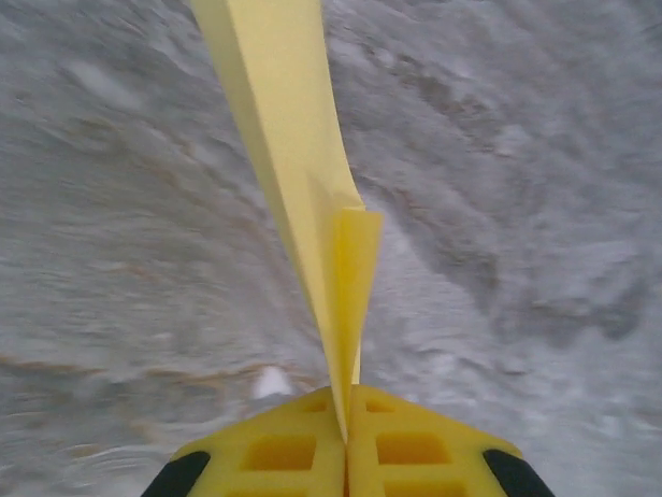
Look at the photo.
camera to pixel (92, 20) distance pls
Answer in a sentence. That's 0.210 m.
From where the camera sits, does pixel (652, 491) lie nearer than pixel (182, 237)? No
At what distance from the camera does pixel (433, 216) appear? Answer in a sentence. I'd estimate 0.313 m.
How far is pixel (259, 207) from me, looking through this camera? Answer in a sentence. It's 0.246 m away.
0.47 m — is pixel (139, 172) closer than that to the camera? Yes
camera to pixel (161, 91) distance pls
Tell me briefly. 0.224 m, roughly.
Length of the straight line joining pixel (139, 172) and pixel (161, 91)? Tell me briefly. Roughly 0.046 m.
